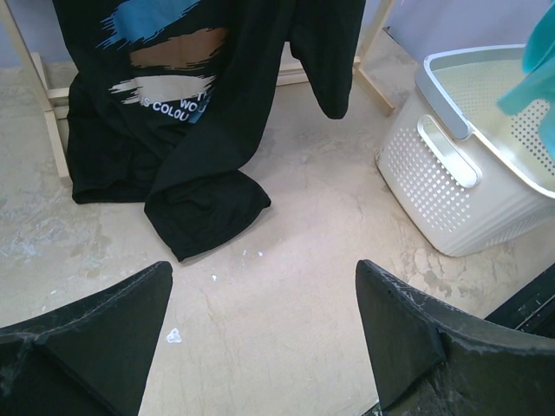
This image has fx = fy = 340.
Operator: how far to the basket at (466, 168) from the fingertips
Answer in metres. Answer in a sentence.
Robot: The straight-line distance between the gripper tips and the basket at (466, 168) is 0.379 metres.
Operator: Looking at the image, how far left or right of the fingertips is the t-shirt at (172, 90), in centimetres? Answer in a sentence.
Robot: To be in line with the t-shirt at (172, 90), the fingertips should slide 14.0 centimetres to the left.
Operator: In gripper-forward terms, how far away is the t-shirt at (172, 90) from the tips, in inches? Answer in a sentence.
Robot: Projected onto the approach axis, the distance from the fingertips to the t-shirt at (172, 90) comes to 13.9 inches.
